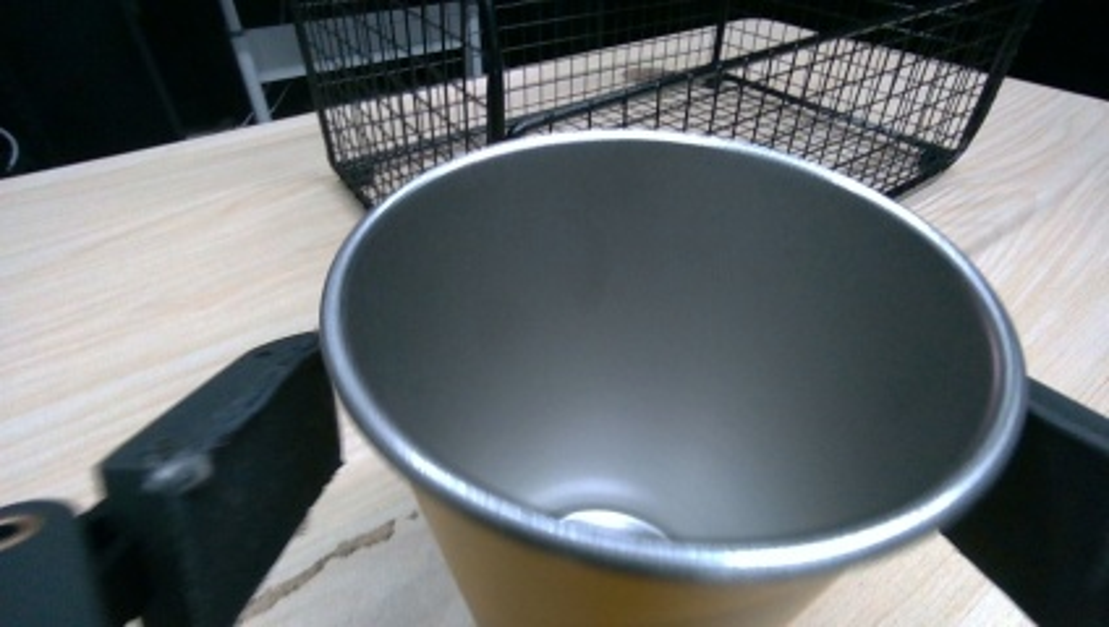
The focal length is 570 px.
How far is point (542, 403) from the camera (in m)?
0.13
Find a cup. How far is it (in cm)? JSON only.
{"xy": [655, 325], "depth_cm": 12.8}
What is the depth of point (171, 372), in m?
0.21
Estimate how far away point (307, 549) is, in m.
0.16
